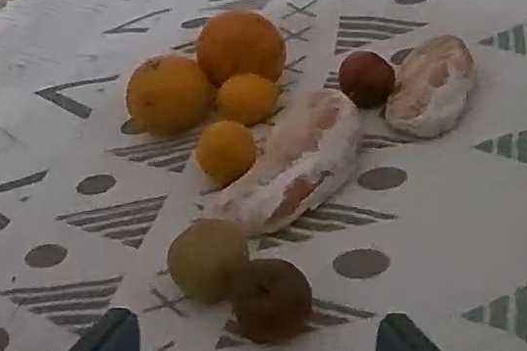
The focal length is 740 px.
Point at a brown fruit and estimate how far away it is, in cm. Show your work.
Pixel: (269, 297)
Edge pixels: (265, 260), (280, 342)
Size in the image = sqrt((280 - 265)^2 + (342 - 260)^2) = 83 px
Real size: about 2.6 cm
Depth = focal length * real size / size in the image = 740 * 2.6 / 83 = 23.2 cm
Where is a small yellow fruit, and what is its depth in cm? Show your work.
Pixel: (225, 151)
Edge pixels: (202, 168), (250, 133)
Size in the image = sqrt((250 - 202)^2 + (168 - 133)^2) = 59 px
Real size: about 2.4 cm
Depth = focal length * real size / size in the image = 740 * 2.4 / 59 = 30.1 cm
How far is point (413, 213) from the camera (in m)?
0.26
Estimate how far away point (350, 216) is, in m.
0.27
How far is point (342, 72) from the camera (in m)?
0.32
